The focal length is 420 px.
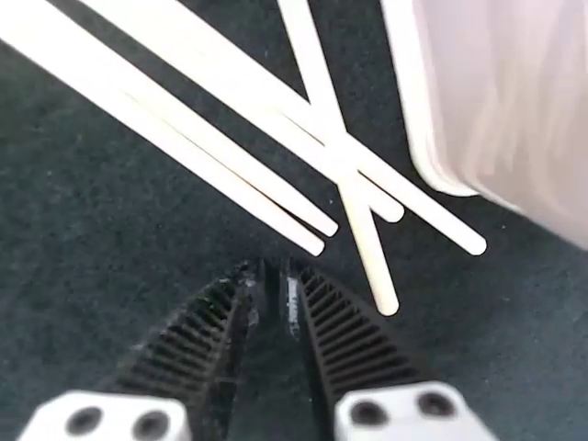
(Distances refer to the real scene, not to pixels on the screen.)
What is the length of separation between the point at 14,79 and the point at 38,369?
0.256 ft

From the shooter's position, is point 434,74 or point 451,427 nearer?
point 451,427

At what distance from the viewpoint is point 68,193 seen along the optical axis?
103 millimetres

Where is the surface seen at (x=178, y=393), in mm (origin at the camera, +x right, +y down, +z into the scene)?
(-22, 35, 83)

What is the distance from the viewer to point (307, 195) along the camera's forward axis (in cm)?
11.8

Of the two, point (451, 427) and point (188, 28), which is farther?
point (188, 28)

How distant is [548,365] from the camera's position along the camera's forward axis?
0.165m

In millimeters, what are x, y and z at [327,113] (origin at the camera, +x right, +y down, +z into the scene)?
(10, -27, 111)

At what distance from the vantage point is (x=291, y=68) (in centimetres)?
10.5

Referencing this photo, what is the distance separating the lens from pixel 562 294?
0.511 feet

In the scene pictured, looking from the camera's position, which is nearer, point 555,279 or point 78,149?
point 78,149

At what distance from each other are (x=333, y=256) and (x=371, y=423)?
0.057 metres

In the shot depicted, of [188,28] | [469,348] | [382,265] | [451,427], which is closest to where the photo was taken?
[451,427]

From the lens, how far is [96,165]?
103mm

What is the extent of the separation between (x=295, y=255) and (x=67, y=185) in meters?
0.063

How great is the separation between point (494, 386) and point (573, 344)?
0.037 m

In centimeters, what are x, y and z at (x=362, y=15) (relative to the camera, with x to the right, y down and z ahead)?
(1.8, -5.0, 10.5)

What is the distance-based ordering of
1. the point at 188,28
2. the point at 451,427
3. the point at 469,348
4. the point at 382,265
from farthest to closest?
1. the point at 469,348
2. the point at 382,265
3. the point at 188,28
4. the point at 451,427

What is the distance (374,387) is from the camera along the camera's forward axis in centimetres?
8.2

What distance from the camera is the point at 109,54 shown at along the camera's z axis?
95 millimetres

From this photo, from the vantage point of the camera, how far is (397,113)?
0.116 meters

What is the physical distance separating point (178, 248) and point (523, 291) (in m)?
0.121

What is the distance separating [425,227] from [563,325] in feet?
0.265
